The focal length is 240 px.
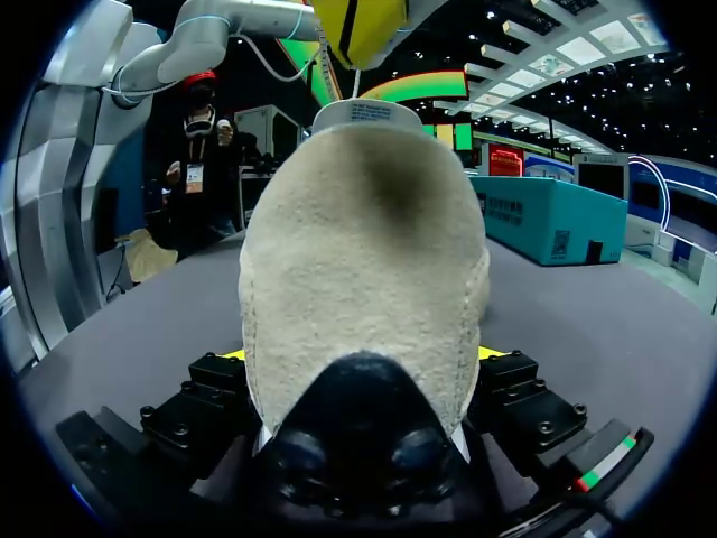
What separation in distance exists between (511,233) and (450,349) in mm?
439

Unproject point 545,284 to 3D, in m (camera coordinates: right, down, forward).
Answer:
(0.239, 0.035, 0.245)

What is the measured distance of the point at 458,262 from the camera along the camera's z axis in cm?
6.0

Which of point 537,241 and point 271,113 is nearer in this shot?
point 537,241

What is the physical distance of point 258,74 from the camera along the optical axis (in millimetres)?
4124

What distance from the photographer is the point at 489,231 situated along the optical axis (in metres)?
0.492

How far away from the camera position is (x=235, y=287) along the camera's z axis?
250mm

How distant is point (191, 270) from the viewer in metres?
0.296

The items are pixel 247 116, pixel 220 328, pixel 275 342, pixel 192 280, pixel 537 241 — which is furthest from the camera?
pixel 247 116

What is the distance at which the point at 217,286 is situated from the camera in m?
0.250

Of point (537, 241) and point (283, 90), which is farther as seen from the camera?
point (283, 90)

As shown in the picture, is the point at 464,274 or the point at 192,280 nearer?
the point at 464,274

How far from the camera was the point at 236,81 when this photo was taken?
4.121 meters

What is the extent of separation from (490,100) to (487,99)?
0.091m

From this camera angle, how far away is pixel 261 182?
2.120 meters

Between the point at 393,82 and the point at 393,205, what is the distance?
8621 mm

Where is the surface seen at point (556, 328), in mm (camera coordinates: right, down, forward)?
(175, 65, 155)

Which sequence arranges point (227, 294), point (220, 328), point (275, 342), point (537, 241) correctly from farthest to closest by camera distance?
point (537, 241) > point (227, 294) > point (220, 328) > point (275, 342)

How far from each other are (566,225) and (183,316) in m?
0.526

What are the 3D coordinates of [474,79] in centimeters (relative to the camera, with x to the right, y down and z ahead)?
(370.0, -595.2, 560.0)

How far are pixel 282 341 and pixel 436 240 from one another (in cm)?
4.7

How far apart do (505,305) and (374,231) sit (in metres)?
0.211

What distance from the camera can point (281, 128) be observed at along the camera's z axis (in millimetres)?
4775
